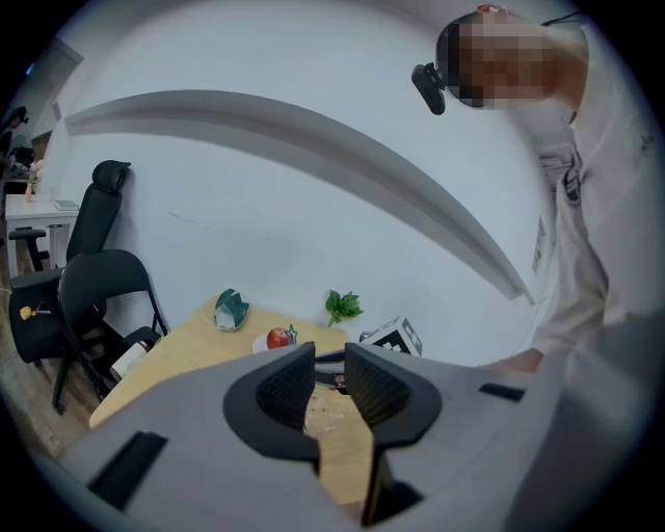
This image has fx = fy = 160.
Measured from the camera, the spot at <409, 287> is 76.1 cm away.
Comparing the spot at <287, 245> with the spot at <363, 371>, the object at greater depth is the spot at <287, 245>.
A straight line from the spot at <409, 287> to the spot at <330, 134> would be 78.2 cm long.
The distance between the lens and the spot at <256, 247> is 59.6 cm.
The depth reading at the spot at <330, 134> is 49.5 cm.
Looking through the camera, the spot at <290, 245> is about 62.0 cm away.
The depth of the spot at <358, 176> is 61.5 cm.
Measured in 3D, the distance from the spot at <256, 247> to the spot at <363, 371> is 62.6 cm.
